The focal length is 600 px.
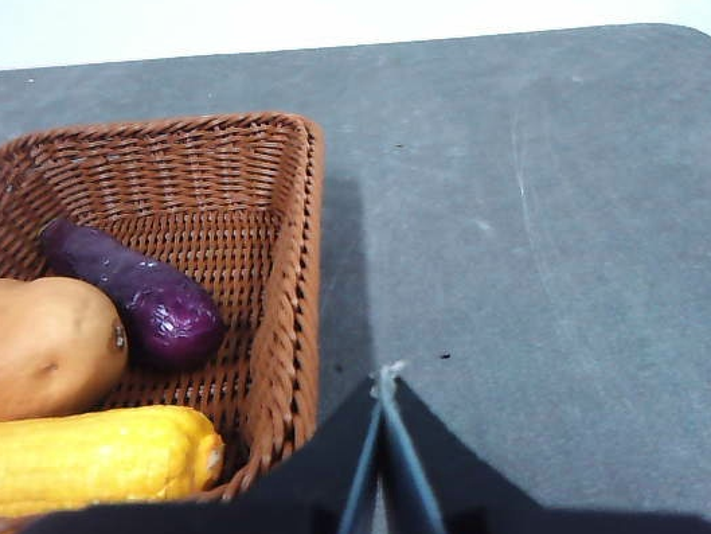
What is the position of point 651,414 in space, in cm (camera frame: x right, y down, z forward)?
(12.9, 6.5, 25.8)

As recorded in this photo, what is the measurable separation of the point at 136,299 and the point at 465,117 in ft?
1.145

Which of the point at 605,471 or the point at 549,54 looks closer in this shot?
the point at 605,471

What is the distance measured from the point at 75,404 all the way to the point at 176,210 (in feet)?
0.620

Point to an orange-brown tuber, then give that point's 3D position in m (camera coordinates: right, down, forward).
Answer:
(23, 346), at (-0.118, 0.028, 0.225)

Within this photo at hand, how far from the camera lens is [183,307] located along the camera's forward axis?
0.857ft

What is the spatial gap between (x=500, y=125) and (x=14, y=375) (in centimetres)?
40.2

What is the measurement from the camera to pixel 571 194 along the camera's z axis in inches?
16.03

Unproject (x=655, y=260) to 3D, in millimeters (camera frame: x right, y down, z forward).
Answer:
(173, -4, 343)

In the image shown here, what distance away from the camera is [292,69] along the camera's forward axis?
0.648 meters

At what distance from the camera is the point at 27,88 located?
0.643 meters

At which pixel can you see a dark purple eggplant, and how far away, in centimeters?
[139,293], 26.4 centimeters

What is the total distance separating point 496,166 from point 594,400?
0.226 m

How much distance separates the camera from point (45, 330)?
0.749 feet

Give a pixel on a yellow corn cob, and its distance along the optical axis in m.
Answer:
(77,462), 0.195 m

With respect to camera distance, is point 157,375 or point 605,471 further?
point 157,375

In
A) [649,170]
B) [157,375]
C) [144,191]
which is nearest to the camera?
[157,375]

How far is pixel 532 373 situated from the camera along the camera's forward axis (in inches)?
11.12

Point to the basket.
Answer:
[184, 275]

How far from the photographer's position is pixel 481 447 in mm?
252

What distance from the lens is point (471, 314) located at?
31.9 cm
